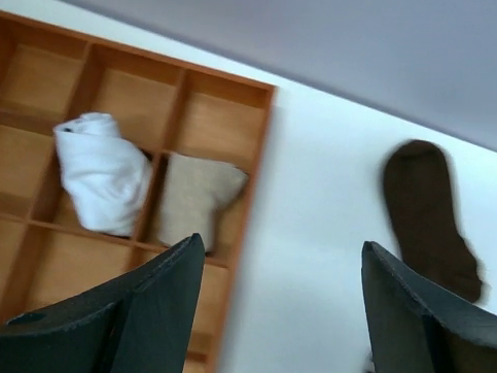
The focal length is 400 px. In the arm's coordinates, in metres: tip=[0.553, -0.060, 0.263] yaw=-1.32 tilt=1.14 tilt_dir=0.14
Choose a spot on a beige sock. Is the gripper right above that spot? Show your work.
Beige sock: at (202, 187)
Going straight down, the gripper lands at: (236, 280)
Gap right in the picture ≈ -0.036 m
Gap up in the picture ≈ 0.072 m
Picture right, in the arm's axes = (cos(yaw), sin(yaw)) = (cos(-1.32), sin(-1.32)) = (0.248, -0.969)
Picture up, in the arm's axes = (-sin(yaw), cos(yaw)) = (0.969, 0.248)
Move = gap right × picture right + gap up × picture up = -0.036 × (0.248, -0.969) + 0.072 × (0.969, 0.248) = (0.061, 0.053) m
Goal = tip + move = (0.553, -0.060) + (0.061, 0.053) = (0.614, -0.007) m
Distance to move = √(0.061² + 0.053²) = 0.081 m
Lined up (within 0.02 m)? 0.081 ≥ 0.02, so no
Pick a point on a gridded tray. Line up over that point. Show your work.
Gridded tray: at (39, 74)
Going straight down, the gripper lands at: (236, 280)
Gap right in the picture ≈ -0.198 m
Gap up in the picture ≈ 0.188 m
Picture right, in the arm's axes = (cos(yaw), sin(yaw)) = (cos(-1.32), sin(-1.32)) = (0.248, -0.969)
Picture up, in the arm's axes = (-sin(yaw), cos(yaw)) = (0.969, 0.248)
Move = gap right × picture right + gap up × picture up = -0.198 × (0.248, -0.969) + 0.188 × (0.969, 0.248) = (0.133, 0.238) m
Goal = tip + move = (0.553, -0.060) + (0.133, 0.238) = (0.686, 0.178) m
Distance to move = √(0.133² + 0.238²) = 0.273 m
Lined up already (within 0.02 m)? 0.273 ≥ 0.02, so no
